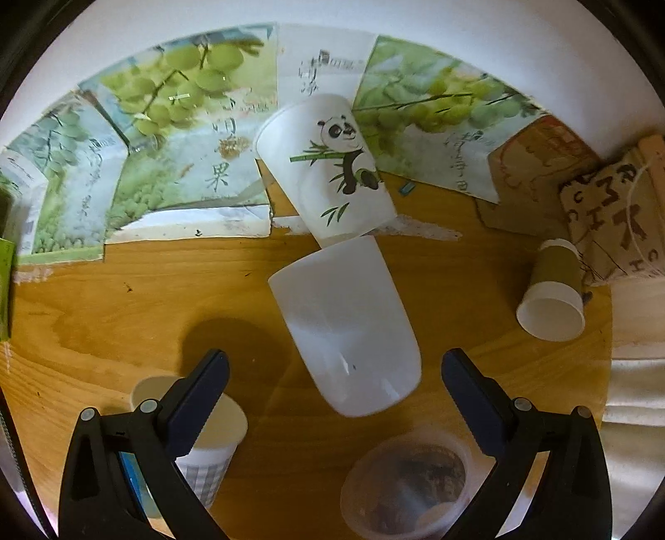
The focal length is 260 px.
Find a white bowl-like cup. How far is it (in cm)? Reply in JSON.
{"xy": [338, 298], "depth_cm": 12.1}
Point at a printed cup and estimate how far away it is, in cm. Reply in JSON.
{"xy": [312, 147], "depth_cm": 12.2}
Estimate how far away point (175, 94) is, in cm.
12.2
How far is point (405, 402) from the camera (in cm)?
17.0
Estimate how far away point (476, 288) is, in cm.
19.2
